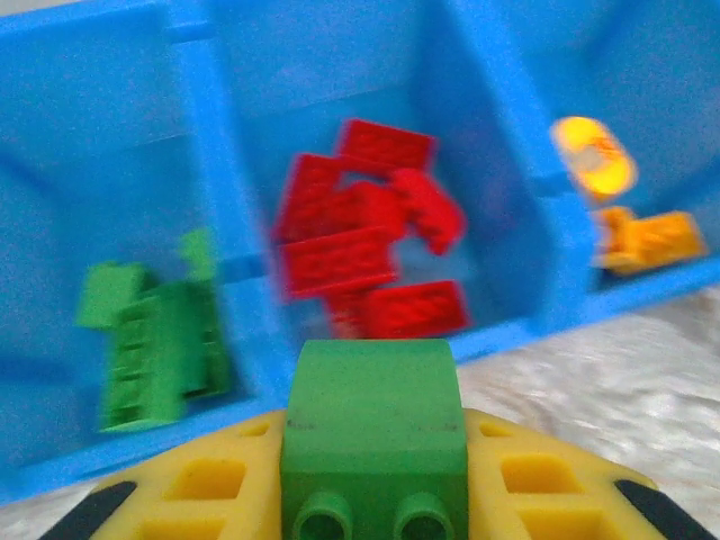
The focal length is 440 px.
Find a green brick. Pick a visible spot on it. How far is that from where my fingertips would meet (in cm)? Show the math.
Where the fingertips would meet: pixel (371, 436), depth ≈ 9.3 cm
Green brick: pixel (374, 464), depth ≈ 6.9 cm
Forward = object depth - fingertip depth = 6.9 - 9.3 = -2.4 cm
Right of the fingertips ≈ 0.0 cm
Down from the fingertips ≈ -0.5 cm
Straight-line distance = √(forward² + right² + down²) = √((-2.4)² + 0.0² + (-0.5)²) = 2.5 cm
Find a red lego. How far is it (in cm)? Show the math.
Location: (425, 309)
Opposite edges: (366, 317), (462, 305)
Size in pixels = √((462 - 366)² + (317 - 305)²) = 97 px
Actual size ≈ 6.3 cm
Depth = focal length × actual size / size in pixels = 440 × 6.3 / 97 = 28.6 cm
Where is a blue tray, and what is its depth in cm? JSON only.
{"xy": [155, 118], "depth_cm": 30.9}
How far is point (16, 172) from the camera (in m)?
0.287
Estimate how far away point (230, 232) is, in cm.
20.0
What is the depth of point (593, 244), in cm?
20.6
